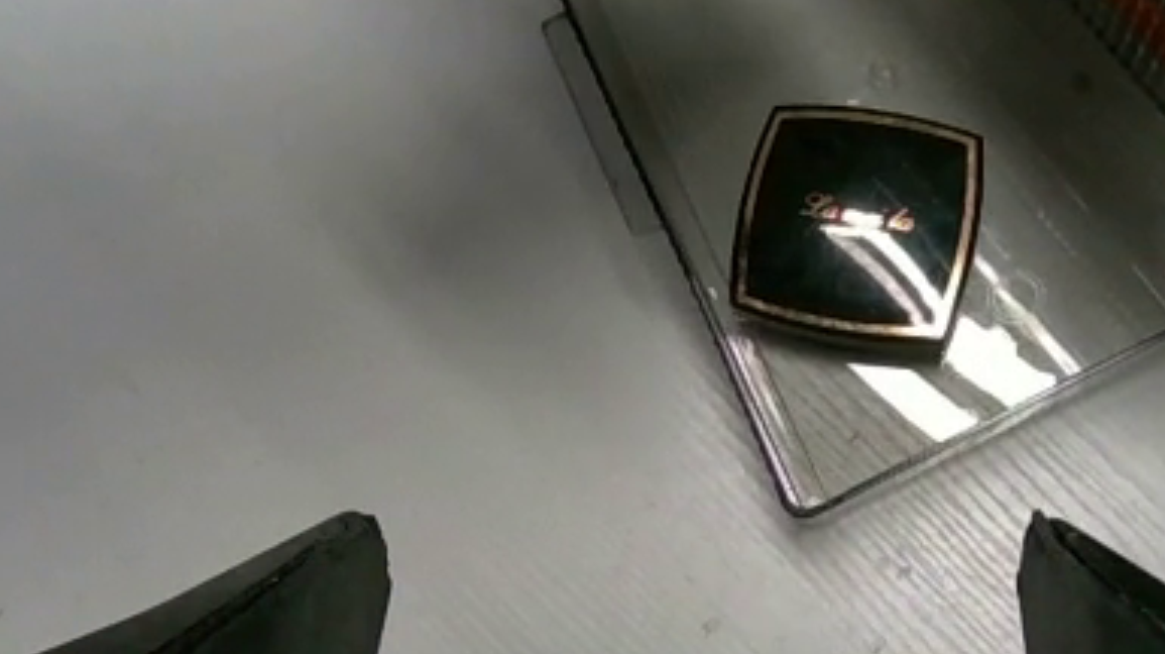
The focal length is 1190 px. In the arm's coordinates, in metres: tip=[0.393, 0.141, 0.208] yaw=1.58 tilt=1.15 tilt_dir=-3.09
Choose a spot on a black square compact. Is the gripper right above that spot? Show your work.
Black square compact: at (860, 198)
Going straight down, the gripper lands at: (786, 647)
Error right in the picture ≈ 0.023 m
Error up in the picture ≈ 0.122 m
Picture right, in the arm's axes = (cos(yaw), sin(yaw)) = (cos(1.58), sin(1.58)) = (-0.009, 1.000)
Picture up, in the arm's axes = (-sin(yaw), cos(yaw)) = (-1.000, -0.009)
Move = error right × picture right + error up × picture up = 0.023 × (-0.009, 1.000) + 0.122 × (-1.000, -0.009) = (-0.122, 0.022) m
Target = tip + move = (0.393, 0.141) + (-0.122, 0.022) = (0.271, 0.163) m
Distance to move = √((-0.122)² + 0.022²) = 0.124 m
Lined up (within 0.02 m)? 0.124 ≥ 0.02, so no
